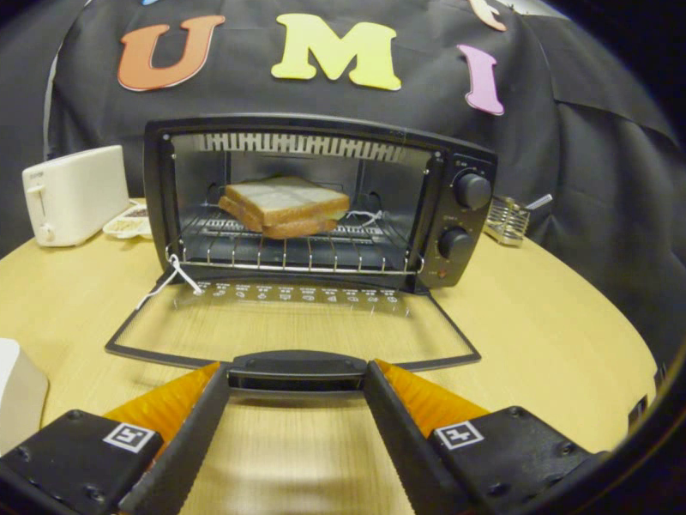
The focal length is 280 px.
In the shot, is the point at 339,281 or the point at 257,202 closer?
the point at 257,202

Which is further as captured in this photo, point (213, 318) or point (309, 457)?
point (213, 318)

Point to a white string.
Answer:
[178, 270]

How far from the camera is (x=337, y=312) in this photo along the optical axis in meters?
0.26

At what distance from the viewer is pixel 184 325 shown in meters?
0.20

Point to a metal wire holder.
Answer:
[506,221]

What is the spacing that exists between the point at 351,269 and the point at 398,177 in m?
0.13

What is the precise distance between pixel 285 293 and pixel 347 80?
0.65m

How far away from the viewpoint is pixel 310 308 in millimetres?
258

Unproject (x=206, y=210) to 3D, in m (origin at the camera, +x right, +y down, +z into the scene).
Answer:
(-0.165, -0.068, 0.310)

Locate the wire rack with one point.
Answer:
(297, 254)

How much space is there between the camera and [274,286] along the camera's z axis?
28.1 cm

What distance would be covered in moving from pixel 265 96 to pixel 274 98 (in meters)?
0.02

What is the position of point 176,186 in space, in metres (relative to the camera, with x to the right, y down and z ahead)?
(-0.139, -0.072, 0.202)

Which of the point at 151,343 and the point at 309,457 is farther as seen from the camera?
the point at 151,343

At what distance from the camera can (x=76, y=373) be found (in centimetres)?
11.8

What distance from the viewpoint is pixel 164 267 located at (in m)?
0.23

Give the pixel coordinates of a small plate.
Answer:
(130, 221)

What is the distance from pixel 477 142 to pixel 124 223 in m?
0.91

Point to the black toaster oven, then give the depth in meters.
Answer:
[467,230], 0.252 meters

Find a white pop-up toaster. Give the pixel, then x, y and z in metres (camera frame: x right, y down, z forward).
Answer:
(75, 196), at (-0.376, -0.110, 0.255)

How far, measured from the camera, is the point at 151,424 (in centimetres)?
6.6

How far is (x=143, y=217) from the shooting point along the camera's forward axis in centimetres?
37.8
